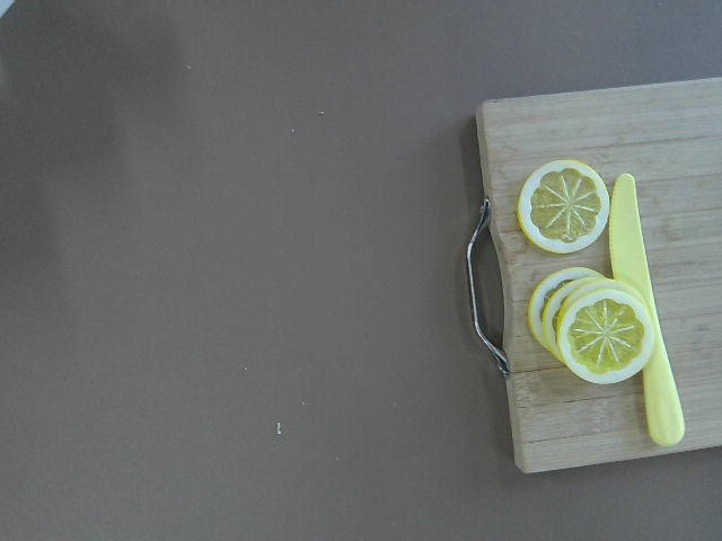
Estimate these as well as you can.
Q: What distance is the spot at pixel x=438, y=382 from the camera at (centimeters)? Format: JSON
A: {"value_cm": 34.3}
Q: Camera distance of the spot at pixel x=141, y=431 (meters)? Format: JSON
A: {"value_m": 0.335}
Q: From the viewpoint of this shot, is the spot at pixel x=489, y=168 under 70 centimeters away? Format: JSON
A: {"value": true}
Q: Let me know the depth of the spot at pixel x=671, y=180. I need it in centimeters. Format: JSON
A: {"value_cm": 33.6}
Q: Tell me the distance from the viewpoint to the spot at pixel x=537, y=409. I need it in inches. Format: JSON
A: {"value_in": 13.0}
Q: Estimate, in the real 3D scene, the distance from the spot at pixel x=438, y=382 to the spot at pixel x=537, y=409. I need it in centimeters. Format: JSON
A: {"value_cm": 6.4}
